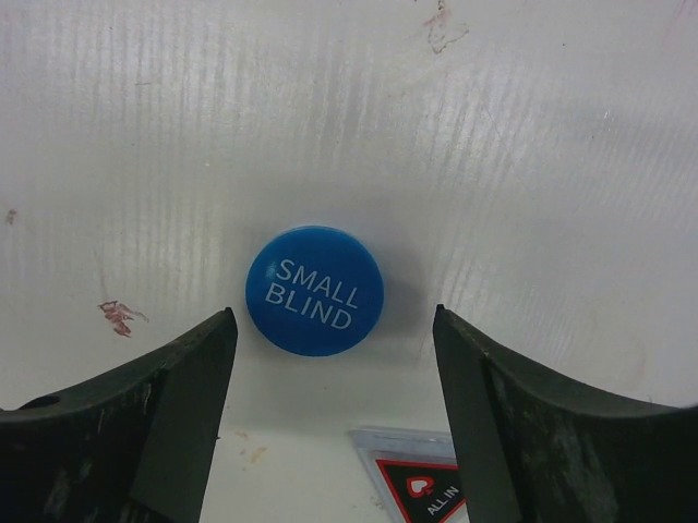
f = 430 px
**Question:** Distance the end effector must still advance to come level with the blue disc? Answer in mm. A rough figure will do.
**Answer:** 12 mm.

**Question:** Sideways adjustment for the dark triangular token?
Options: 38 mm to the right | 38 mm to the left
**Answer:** 38 mm to the right

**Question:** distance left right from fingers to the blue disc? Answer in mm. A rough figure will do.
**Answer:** 8 mm to the left.

